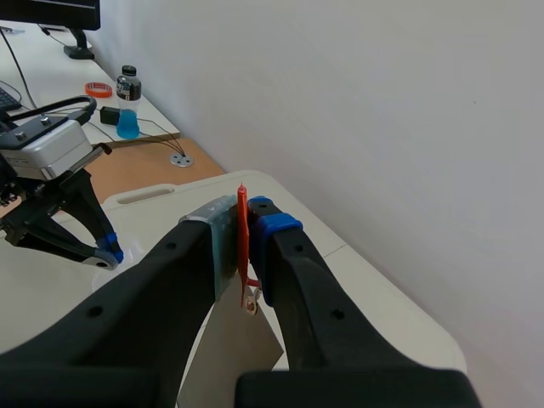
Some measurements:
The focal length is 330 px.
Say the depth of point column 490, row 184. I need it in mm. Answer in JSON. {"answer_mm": 558}
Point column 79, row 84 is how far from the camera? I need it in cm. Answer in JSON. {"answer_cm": 123.6}
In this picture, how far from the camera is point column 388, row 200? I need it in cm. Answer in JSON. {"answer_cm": 69.9}
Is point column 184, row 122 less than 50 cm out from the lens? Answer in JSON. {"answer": false}
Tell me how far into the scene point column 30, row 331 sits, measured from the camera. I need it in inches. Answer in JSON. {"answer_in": 14.6}
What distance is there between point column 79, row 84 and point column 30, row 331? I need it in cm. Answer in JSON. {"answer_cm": 114.4}
